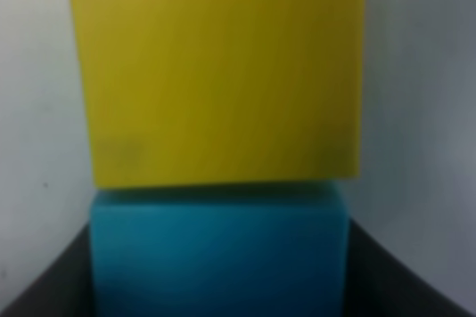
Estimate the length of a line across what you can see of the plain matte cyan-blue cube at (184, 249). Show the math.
Real size ≈ 4.3 cm
Edge pixels: (91, 249), (346, 249)
Size in pixels = 346 - 91 = 255 px
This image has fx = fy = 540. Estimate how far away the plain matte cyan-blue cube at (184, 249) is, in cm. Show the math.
Depth = focal length × real size / size in pixels = 540 × 4.3 / 255 = 9.1 cm
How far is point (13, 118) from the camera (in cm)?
11.8
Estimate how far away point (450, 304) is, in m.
0.092
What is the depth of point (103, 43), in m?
0.080
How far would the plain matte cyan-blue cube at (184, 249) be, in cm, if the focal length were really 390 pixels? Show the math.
Depth = focal length × real size / size in pixels = 390 × 4.3 / 255 = 6.6 cm
